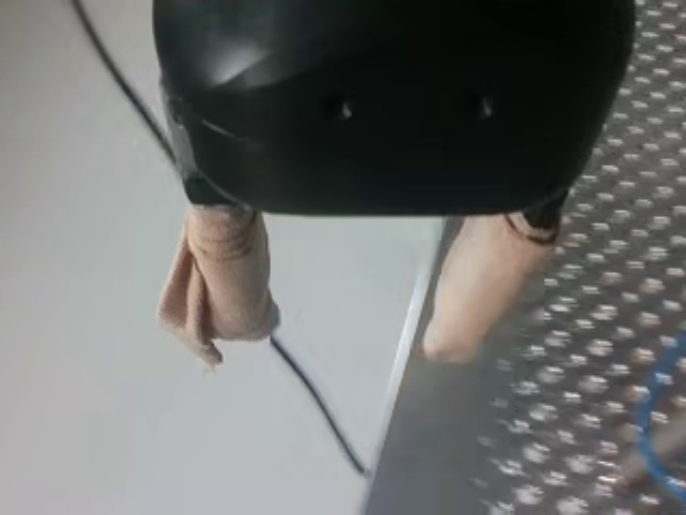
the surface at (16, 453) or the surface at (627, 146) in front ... surface at (16, 453)
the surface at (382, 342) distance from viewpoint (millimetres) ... 348
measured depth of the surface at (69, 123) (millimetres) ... 452
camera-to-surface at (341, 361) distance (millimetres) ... 345
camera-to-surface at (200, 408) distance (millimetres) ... 339
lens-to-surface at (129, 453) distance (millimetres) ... 332
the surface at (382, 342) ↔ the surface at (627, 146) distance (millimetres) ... 186
